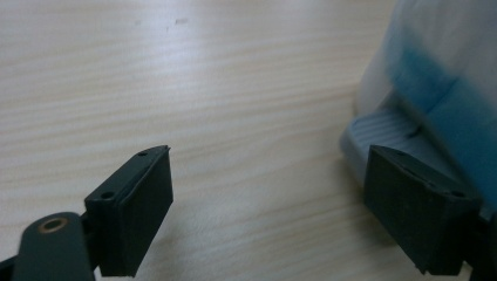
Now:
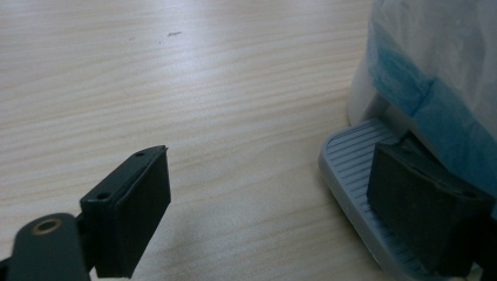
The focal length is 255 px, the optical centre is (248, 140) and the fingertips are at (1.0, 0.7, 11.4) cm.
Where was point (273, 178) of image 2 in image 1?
[288, 167]
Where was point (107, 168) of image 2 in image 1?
[114, 154]
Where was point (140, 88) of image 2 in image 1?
[148, 74]
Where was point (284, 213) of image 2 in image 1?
[300, 202]
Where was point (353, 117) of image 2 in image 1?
[364, 112]
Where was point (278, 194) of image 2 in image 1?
[293, 184]
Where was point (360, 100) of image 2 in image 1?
[372, 96]
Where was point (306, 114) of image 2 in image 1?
[316, 107]
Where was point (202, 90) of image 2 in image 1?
[211, 80]
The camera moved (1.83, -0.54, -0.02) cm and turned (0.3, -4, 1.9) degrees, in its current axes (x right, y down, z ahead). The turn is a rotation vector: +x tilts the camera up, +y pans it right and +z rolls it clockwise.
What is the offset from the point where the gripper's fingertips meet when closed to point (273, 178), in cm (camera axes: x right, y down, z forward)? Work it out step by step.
Same point in image 1: (288, 167)
Lens distortion: small
With the camera's turn undone = (288, 167) rotated by (-0.3, 4, -1.9) degrees = (307, 167)
Parallax in x = 307 - 273 = 34 px
Pixels from centre = 307 - 248 = 59 px
Depth = (focal length · move right - pixels from centre · move ahead) / parallax = (255 · 1.83 - 59 · (-0.02)) / 34 = (466.65 - (-1.18)) / 34 = 467.83 / 34 = 13.8 cm
Right of the camera = (x - centre x) · depth / focal length = (273 - 248) · 13.8 / 255 = 1.4 cm
Down from the camera = (y - centre y) · depth / focal length = (178 - 140) · 13.8 / 255 = 2.1 cm
From the fingertips = (right, down, depth) - fingertips = (1.4, 2.1, 13.8) - (1.0, 0.7, 11.4) = (0.4, 1.4, 2.4) cm
Is that point where the fingertips would close? no
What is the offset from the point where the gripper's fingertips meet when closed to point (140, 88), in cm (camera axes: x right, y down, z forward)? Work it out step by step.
Same point in image 1: (148, 74)
Lens distortion: small
With the camera's turn undone = (148, 74) rotated by (-0.3, 4, -1.9) degrees = (166, 80)
Parallax in x = 166 - 140 = 26 px
Pixels from centre = 166 - 248 = -82 px
Depth = (focal length · move right - pixels from centre · move ahead) / parallax = (255 · 1.83 - (-82) · (-0.02)) / 26 = (466.65 - 1.64) / 26 = 465.01 / 26 = 17.9 cm
Right of the camera = (x - centre x) · depth / focal length = (140 - 248) · 17.9 / 255 = -7.6 cm
Down from the camera = (y - centre y) · depth / focal length = (88 - 140) · 17.9 / 255 = -3.7 cm
From the fingertips = (right, down, depth) - fingertips = (-7.6, -3.7, 17.9) - (1.0, 0.7, 11.4) = (-8.6, -4.4, 6.5) cm
Is that point where the fingertips would close? no
